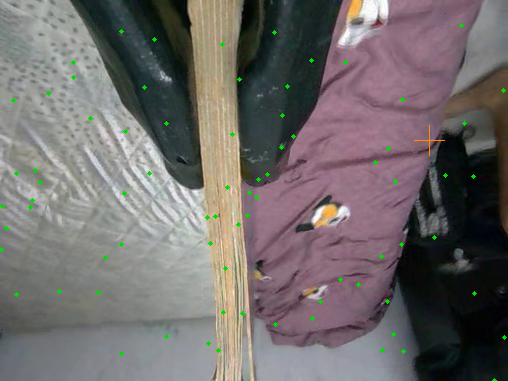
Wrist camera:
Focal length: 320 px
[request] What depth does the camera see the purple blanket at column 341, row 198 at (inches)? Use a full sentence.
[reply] The range from the camera to the purple blanket at column 341, row 198 is 29 in.
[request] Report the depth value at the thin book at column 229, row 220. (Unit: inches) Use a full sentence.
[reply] In this image, the depth of the thin book at column 229, row 220 is roughly 3 in.
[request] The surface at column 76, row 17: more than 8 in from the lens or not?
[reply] Yes
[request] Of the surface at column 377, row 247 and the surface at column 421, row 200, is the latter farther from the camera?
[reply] Yes
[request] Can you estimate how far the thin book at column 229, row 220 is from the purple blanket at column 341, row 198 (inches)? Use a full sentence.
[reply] The distance separating the purple blanket at column 341, row 198 and the thin book at column 229, row 220 is roughly 27 in.
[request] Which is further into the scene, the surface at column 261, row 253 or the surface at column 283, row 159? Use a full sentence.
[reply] Ranking the surface at column 261, row 253 and the surface at column 283, row 159 by depth, the farther comes out as the surface at column 261, row 253.
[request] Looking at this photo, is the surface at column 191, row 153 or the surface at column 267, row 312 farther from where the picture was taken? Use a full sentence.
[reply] Between the surface at column 191, row 153 and the surface at column 267, row 312, the one lying at greater depth is the surface at column 267, row 312.
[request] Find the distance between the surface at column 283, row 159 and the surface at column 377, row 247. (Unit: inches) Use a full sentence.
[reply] In the real scene, the surface at column 283, row 159 and the surface at column 377, row 247 are separated by 35 in, point to point.
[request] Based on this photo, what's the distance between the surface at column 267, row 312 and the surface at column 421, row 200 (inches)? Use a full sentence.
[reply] The direct distance between the surface at column 267, row 312 and the surface at column 421, row 200 works out to 26 in.
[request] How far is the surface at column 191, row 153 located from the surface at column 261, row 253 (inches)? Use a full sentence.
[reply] The real-world distance between the surface at column 191, row 153 and the surface at column 261, row 253 is approximately 33 in.
